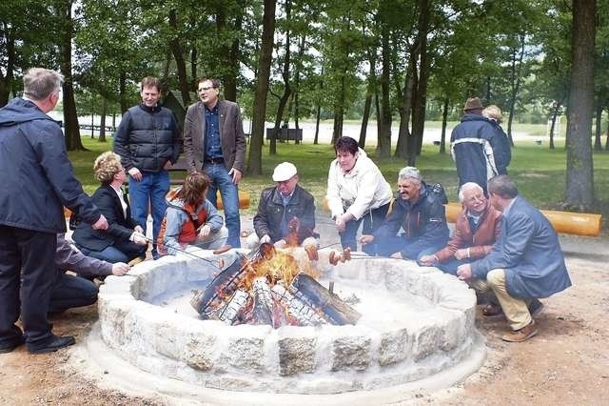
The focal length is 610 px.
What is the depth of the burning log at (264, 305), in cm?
413.7
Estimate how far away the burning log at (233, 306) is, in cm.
422.3
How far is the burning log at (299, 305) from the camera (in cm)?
413.7
